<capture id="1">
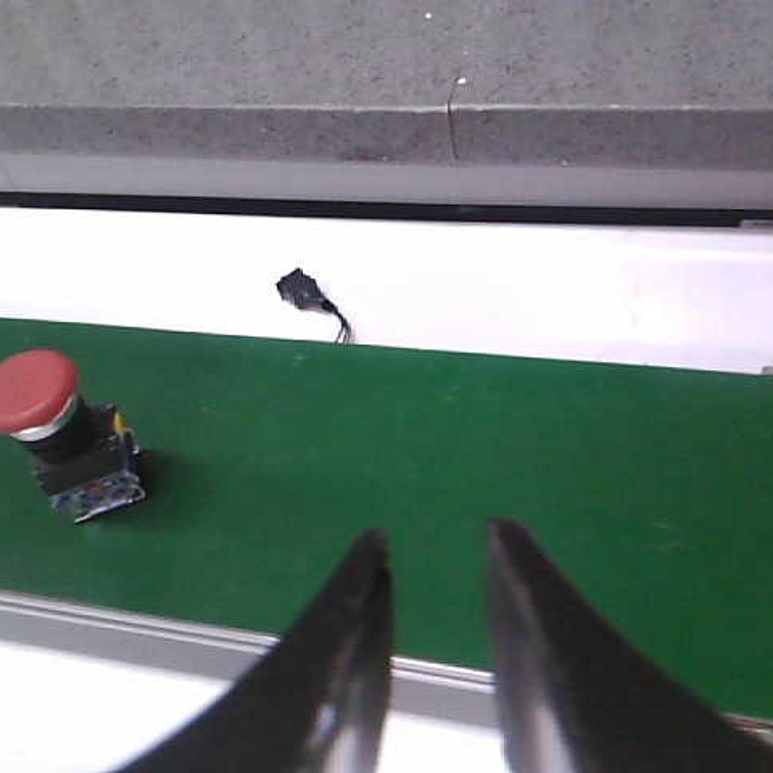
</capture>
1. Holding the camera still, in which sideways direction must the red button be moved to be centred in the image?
Right.
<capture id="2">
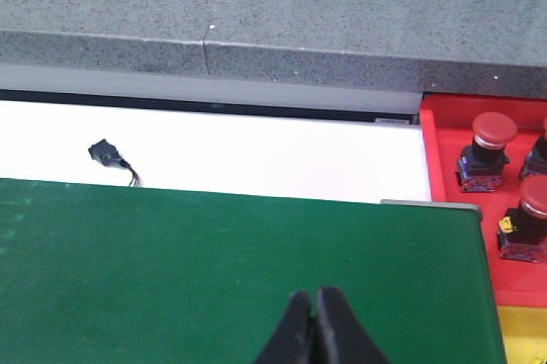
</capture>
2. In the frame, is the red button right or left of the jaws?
Right.
